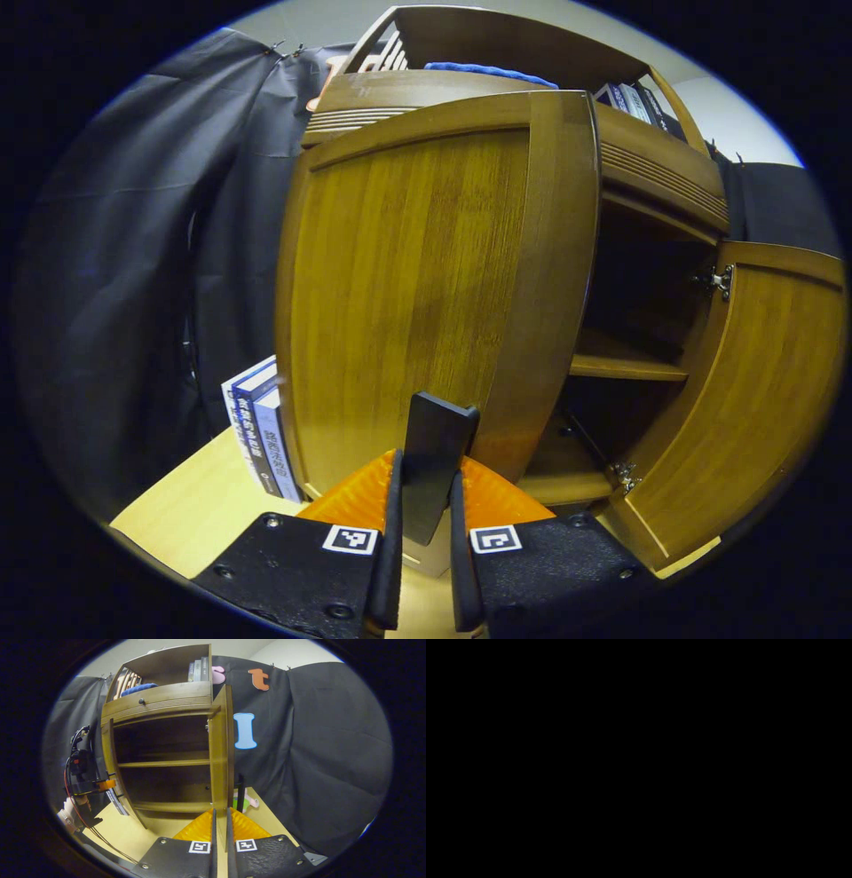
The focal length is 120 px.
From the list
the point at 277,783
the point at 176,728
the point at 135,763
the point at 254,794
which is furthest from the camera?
the point at 277,783

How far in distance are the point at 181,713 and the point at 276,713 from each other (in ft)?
2.571

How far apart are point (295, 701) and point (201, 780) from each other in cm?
110.7

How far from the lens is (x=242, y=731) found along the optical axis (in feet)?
2.638

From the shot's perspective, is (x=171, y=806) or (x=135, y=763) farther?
(x=171, y=806)

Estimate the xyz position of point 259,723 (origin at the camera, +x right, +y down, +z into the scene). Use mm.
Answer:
(353, -302, 814)

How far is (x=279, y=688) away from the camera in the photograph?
735mm

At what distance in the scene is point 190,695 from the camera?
14.84 inches

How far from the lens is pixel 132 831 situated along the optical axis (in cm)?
41.2

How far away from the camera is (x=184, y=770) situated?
82.7 cm

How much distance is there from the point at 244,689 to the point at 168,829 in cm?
117.6

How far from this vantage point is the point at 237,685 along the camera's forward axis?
2.406ft

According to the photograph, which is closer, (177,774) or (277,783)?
(177,774)

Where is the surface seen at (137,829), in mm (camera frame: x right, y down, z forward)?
(-431, 446, 432)

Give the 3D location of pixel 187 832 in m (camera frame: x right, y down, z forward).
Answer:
(-0.024, 0.078, 0.087)

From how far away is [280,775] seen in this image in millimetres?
965

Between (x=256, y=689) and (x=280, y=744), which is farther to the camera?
(x=280, y=744)

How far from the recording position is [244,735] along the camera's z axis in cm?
81.0

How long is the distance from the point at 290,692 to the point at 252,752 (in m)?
0.762

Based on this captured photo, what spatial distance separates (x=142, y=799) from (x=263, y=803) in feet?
2.469

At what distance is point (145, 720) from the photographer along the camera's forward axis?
1.273 feet

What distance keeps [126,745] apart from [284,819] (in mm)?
1564

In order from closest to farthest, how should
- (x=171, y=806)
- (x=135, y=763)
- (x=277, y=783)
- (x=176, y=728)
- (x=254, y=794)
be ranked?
(x=135, y=763)
(x=171, y=806)
(x=176, y=728)
(x=254, y=794)
(x=277, y=783)
